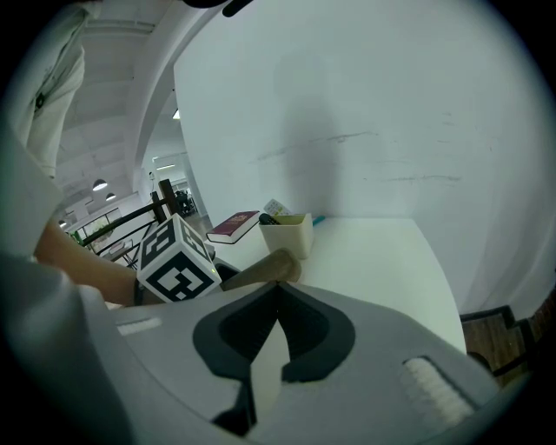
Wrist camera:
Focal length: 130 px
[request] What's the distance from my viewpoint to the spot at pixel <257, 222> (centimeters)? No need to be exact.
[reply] 58 centimeters.
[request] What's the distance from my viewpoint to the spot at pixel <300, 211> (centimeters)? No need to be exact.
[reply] 53 centimeters.
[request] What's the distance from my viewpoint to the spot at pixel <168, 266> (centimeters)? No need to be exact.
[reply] 10 centimeters.
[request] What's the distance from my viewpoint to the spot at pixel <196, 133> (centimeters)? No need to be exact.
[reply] 62 centimeters.
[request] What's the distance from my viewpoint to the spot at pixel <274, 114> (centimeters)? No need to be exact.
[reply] 40 centimeters.
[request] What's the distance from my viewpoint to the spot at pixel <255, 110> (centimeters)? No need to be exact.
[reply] 42 centimeters.
